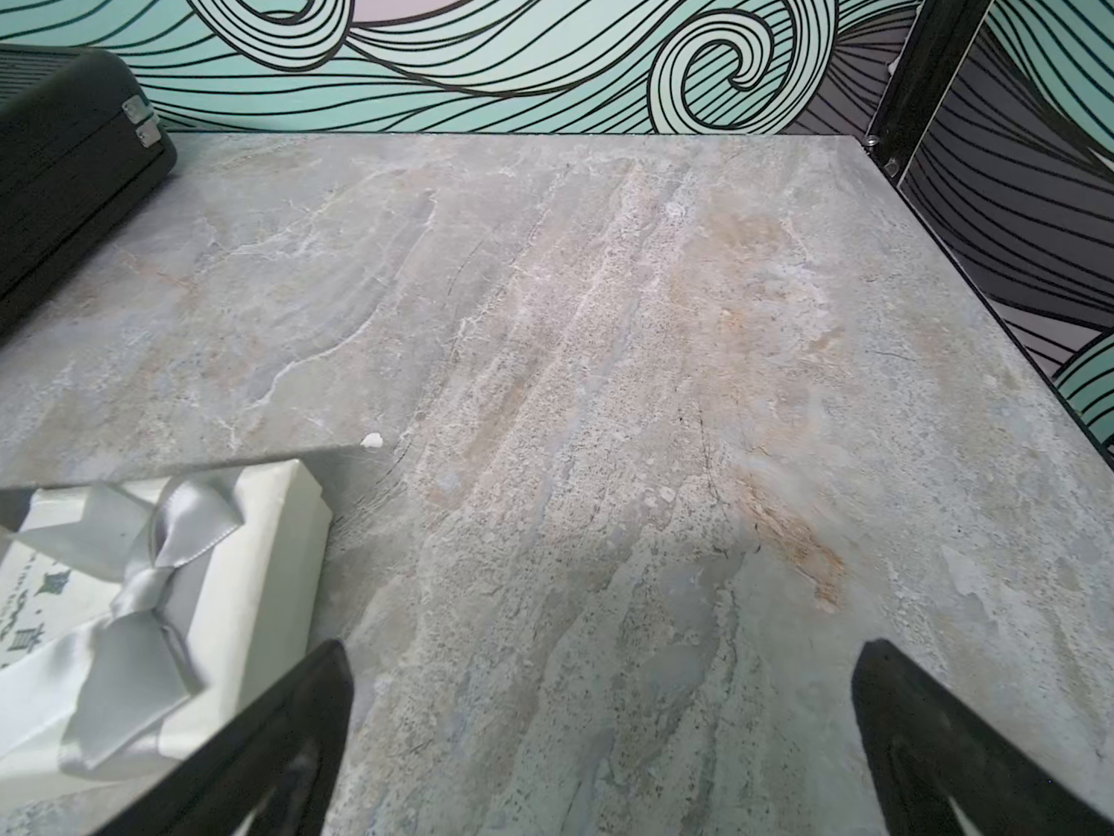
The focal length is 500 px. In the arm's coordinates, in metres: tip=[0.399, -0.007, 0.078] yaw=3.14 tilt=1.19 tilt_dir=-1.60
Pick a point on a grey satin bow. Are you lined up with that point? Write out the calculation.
Grey satin bow: pixel (135, 600)
Spot straight below the gripper: (577, 745)
Gap right in the picture ≈ -0.120 m
Gap up in the picture ≈ 0.023 m
Picture right, in the arm's axes = (cos(yaw), sin(yaw)) = (cos(3.14), sin(3.14)) = (-1.000, 0.002)
Picture up, in the arm's axes = (-sin(yaw), cos(yaw)) = (-0.002, -1.000)
Move = gap right × picture right + gap up × picture up = -0.120 × (-1.000, 0.002) + 0.023 × (-0.002, -1.000) = (0.120, -0.023) m
Goal = tip + move = (0.399, -0.007) + (0.120, -0.023) = (0.519, -0.030) m
Distance to move = √(0.120² + (-0.023)²) = 0.122 m
Lined up (within 0.02 m)? 0.122 ≥ 0.02, so no
